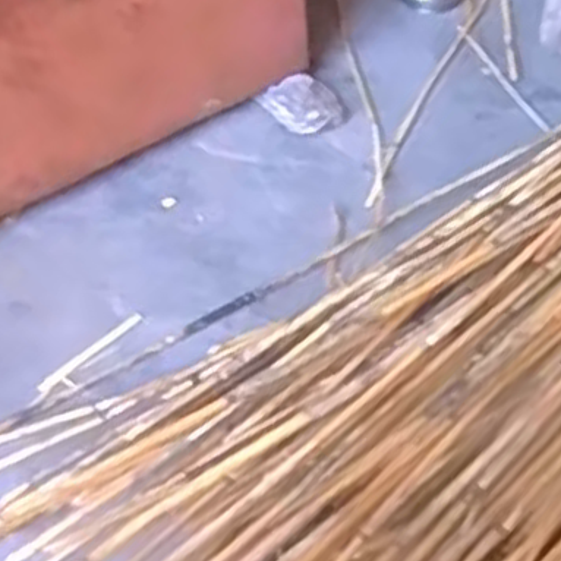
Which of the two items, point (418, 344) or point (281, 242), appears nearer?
point (418, 344)

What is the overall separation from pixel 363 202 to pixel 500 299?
0.22 m

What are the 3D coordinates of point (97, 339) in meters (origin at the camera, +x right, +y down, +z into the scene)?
(-0.164, 0.053, 0.913)

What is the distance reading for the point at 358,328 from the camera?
0.82 metres

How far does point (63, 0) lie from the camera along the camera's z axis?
83.1cm

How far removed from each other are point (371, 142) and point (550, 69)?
0.759 ft

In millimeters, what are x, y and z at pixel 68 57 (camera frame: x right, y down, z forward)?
(-180, -190, 870)

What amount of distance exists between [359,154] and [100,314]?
304 millimetres

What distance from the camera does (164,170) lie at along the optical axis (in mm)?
1022

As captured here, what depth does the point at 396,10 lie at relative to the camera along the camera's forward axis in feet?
3.73

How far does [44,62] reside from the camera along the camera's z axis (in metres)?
0.86

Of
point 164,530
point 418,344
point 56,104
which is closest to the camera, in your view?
point 164,530

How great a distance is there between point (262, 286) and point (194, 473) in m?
0.22

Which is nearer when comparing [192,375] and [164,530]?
[164,530]

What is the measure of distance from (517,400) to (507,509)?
94 mm

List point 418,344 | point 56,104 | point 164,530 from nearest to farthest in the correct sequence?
1. point 164,530
2. point 418,344
3. point 56,104

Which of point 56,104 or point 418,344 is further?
point 56,104

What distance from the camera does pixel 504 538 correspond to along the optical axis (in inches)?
27.37

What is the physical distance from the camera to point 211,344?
882 mm

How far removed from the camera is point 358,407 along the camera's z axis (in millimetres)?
756

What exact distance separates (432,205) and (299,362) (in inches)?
9.11

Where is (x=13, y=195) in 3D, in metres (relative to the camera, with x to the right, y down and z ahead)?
(-0.249, -0.080, 0.965)

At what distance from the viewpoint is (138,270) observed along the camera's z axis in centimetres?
95.6
